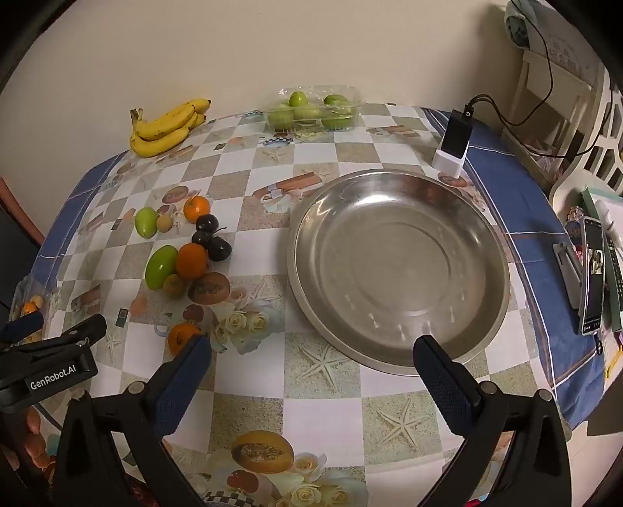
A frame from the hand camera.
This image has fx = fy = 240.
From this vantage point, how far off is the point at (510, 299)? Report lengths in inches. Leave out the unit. 7.9
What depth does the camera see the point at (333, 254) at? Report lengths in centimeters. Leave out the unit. 24.8
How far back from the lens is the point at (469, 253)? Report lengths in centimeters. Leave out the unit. 23.3
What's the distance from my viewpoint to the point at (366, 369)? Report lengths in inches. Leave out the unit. 7.5
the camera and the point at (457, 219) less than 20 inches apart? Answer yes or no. Yes
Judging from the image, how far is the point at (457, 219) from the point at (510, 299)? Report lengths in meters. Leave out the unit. 0.117
